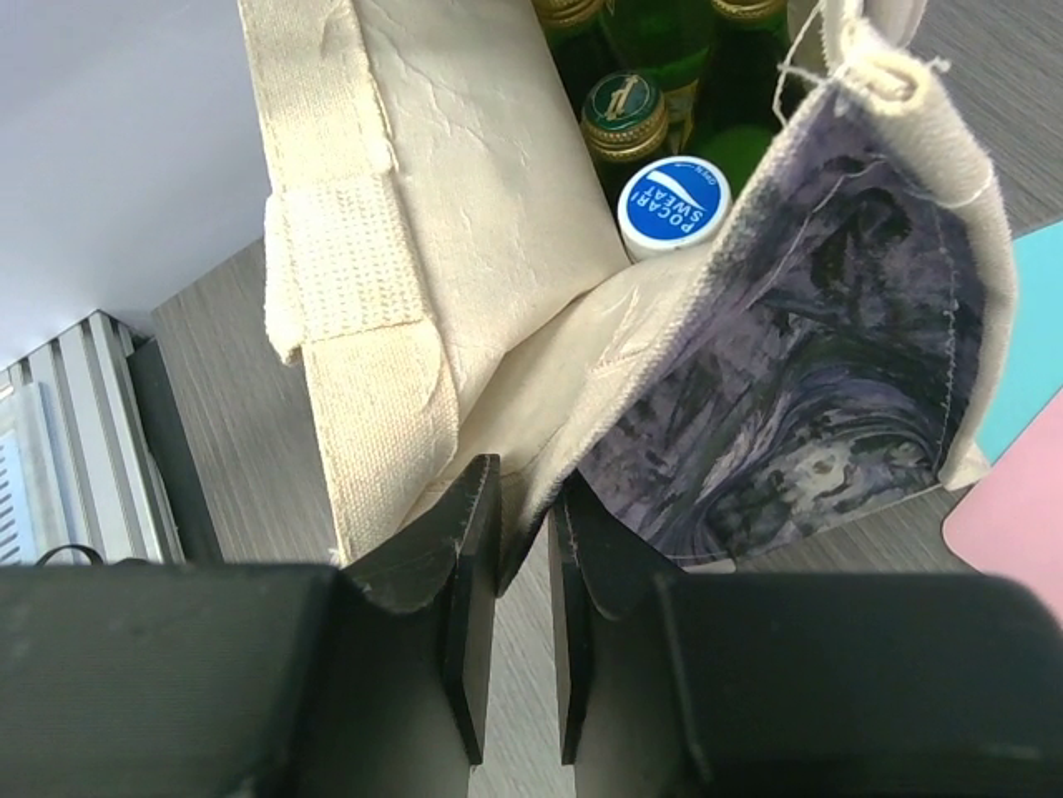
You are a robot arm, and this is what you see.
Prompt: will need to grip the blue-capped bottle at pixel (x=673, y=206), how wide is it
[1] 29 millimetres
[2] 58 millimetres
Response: [1] 29 millimetres

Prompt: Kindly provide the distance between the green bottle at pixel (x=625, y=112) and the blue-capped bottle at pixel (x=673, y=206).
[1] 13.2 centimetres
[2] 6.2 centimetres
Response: [2] 6.2 centimetres

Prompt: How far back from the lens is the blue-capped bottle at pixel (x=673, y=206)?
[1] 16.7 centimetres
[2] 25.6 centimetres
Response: [1] 16.7 centimetres

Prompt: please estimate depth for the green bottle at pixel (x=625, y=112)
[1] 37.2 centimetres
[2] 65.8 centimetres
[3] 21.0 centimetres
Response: [3] 21.0 centimetres

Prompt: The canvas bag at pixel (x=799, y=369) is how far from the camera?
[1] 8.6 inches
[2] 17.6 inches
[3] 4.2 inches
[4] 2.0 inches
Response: [1] 8.6 inches

